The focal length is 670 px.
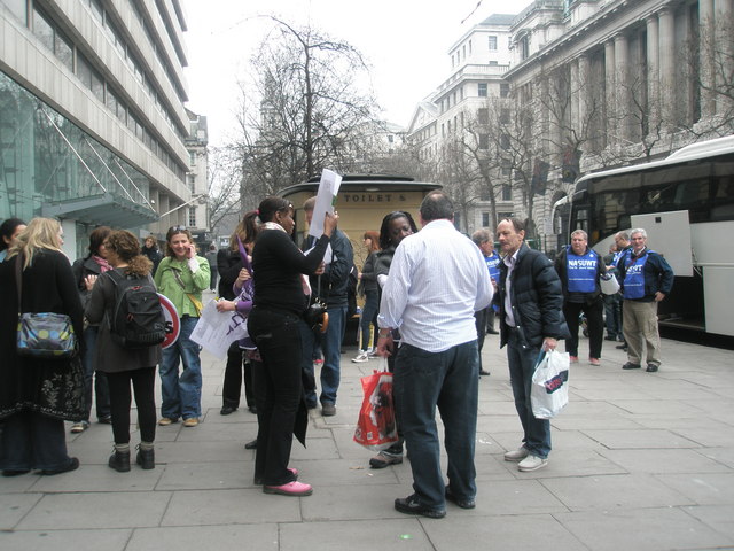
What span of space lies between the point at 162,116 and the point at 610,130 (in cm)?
2666

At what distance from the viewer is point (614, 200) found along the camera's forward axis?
15.0 m

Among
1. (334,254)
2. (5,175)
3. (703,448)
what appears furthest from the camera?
(5,175)

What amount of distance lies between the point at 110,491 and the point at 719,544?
12.0ft

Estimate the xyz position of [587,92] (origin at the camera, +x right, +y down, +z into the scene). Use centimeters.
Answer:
(1276, -1058, 3862)

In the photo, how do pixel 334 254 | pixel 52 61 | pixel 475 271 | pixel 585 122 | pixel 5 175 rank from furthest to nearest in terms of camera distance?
pixel 585 122 > pixel 52 61 > pixel 5 175 > pixel 334 254 > pixel 475 271

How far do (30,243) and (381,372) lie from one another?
2601 millimetres

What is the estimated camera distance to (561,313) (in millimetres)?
4922

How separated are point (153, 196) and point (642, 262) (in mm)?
36796

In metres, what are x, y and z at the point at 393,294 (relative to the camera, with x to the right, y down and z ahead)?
(0.16, 0.11, 3.97)

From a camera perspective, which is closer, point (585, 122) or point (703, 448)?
point (703, 448)

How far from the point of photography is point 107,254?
4.90 metres

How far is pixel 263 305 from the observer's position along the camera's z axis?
168 inches

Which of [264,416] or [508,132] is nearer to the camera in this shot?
[264,416]

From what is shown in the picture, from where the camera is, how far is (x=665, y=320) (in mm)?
13266

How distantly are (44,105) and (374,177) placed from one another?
11.4 m

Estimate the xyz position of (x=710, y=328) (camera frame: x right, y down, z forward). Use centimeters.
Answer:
(605, 94, 1177)

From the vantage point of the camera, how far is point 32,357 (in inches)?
183

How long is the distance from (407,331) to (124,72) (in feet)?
95.1

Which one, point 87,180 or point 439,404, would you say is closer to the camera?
point 439,404

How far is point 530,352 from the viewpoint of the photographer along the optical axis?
486 cm

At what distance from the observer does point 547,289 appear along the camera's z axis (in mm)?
4805

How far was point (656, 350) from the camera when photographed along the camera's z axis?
921cm
